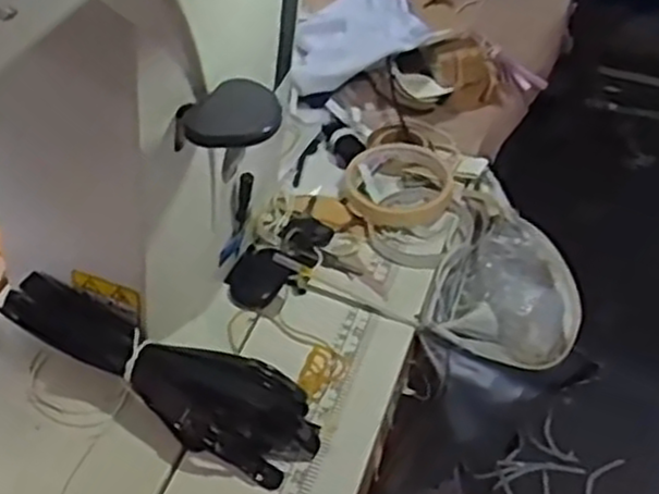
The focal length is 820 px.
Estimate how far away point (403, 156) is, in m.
0.680
